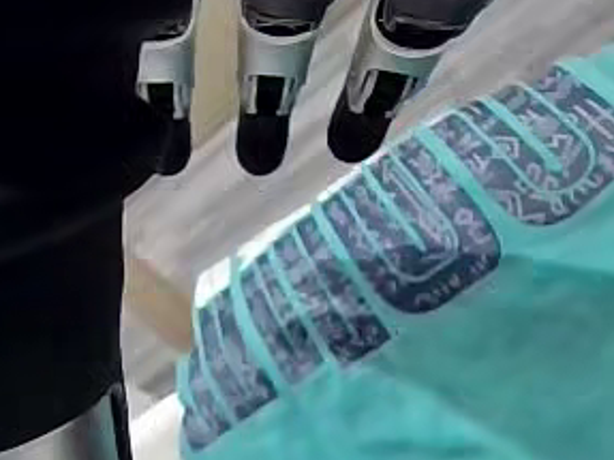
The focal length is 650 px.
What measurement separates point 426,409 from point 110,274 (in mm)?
167

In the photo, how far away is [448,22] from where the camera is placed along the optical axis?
0.408ft

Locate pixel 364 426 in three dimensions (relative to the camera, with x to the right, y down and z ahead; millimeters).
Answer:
(19, 65, 216)

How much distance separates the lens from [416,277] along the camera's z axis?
0.232m

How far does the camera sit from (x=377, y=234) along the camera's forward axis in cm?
24.3

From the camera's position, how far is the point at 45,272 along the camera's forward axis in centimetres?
5.8

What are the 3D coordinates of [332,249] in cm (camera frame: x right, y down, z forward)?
(0.8, 0.8, 24.8)

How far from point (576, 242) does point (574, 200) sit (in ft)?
0.048

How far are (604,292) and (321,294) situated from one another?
0.086 meters

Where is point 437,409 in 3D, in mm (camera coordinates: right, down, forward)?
(41, 58, 213)

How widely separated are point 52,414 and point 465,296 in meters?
0.176

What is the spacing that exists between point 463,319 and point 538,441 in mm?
42

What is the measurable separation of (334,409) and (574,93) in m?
0.130

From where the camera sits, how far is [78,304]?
0.208 feet

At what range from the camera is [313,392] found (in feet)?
0.733

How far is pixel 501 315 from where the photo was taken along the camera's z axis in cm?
21.7

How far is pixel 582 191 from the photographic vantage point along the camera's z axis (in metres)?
0.224

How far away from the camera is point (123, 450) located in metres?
0.079
